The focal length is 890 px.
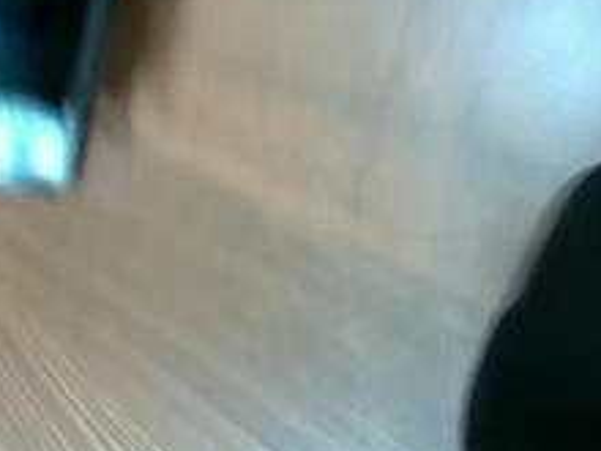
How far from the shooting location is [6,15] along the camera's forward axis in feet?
1.30

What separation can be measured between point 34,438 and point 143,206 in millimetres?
151

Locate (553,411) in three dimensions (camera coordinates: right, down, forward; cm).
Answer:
(6.9, 5.1, 23.9)

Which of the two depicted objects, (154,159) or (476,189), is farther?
(154,159)

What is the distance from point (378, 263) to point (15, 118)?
0.24m

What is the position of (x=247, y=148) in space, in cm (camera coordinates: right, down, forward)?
(-2.0, -3.1, 35.9)

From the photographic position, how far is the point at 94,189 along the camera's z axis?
0.45 m

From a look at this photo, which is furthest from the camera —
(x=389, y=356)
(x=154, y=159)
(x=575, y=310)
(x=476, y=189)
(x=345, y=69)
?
(x=154, y=159)

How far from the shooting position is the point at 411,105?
0.964ft

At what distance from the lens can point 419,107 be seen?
11.48 inches

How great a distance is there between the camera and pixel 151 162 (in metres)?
0.41

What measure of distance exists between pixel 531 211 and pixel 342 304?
0.08m

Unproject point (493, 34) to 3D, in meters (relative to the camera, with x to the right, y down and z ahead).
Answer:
(0.060, -0.060, 0.270)

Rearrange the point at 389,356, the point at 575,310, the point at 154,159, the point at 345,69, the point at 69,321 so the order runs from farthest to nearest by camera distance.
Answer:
the point at 69,321
the point at 154,159
the point at 345,69
the point at 389,356
the point at 575,310

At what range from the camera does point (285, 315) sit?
33.5cm

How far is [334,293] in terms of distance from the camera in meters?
0.32

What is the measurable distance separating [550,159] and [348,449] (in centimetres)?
12.3

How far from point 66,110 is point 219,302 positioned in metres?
0.14

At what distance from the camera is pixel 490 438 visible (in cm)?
25.4

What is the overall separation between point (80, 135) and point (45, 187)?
4.7 cm

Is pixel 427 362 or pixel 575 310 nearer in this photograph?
pixel 575 310

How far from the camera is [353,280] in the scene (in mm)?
309
